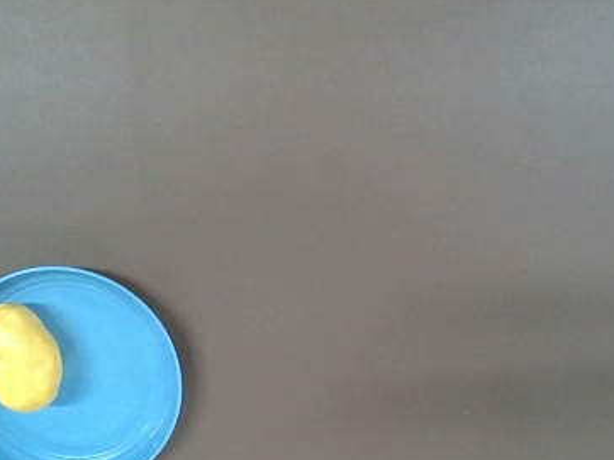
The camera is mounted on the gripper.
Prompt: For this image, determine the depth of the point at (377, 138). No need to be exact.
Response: Maybe 54 centimetres.

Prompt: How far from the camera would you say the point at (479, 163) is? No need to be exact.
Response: The depth is 54 centimetres.

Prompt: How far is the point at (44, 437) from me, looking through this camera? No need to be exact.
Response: Approximately 55 centimetres.

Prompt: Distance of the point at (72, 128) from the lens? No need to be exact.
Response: Close to 53 centimetres.

